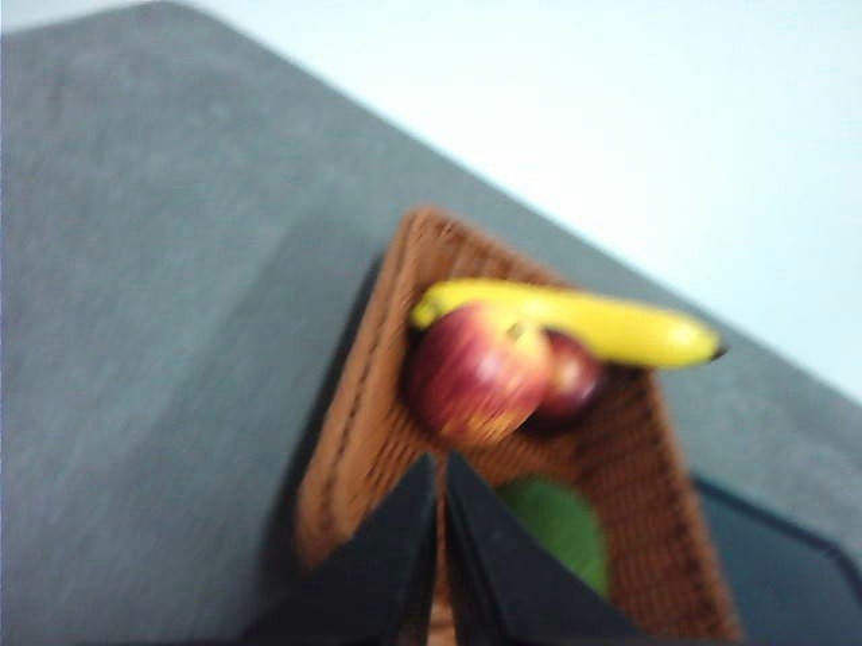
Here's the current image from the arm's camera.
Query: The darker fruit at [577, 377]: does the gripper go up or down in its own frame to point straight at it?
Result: For pointing at the darker fruit at [577, 377], the required vertical shift in the end effector's frame is down.
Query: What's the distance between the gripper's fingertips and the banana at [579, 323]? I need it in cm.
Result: The banana at [579, 323] is located 27.8 centimetres from the end effector's fingertips.
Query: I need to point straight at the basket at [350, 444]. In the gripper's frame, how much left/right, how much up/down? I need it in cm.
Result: In the end effector's frame, pointing the fingers straight at the basket at [350, 444] calls for a shift of 3.3 centimetres to the left and 4.4 centimetres down.
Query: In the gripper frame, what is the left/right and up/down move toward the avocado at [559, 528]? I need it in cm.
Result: The in-plane displacement from the gripper axis to the avocado at [559, 528] amounts to 4.6 centimetres to the right and 9.1 centimetres down.
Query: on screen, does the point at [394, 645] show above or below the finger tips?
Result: In the camera image, the point at [394, 645] is below the finger tips.
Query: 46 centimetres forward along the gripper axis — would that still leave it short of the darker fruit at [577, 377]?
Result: no
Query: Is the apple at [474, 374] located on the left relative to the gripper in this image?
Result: no
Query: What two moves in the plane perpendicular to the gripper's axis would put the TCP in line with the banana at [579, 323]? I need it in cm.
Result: To center the banana at [579, 323] on the tool axis, the gripper moves 8.6 centimetres to the right and 6.4 centimetres down.
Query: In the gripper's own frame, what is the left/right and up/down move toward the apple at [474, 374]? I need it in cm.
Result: The sideways and vertical offset from the gripper's axis to the apple at [474, 374] is 1.5 centimetres to the right and 5.4 centimetres down.
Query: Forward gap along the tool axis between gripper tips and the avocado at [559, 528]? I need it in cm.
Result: Along the gripper's pointing direction, the avocado at [559, 528] lies ahead of the fingertips by 9.6 centimetres.
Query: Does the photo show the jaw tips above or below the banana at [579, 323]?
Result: In the photo, the jaw tips are below the banana at [579, 323].
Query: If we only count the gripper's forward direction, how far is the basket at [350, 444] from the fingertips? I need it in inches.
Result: In the gripper's forward direction, the gap from the tips to the basket at [350, 444] measures 3.2 inches.
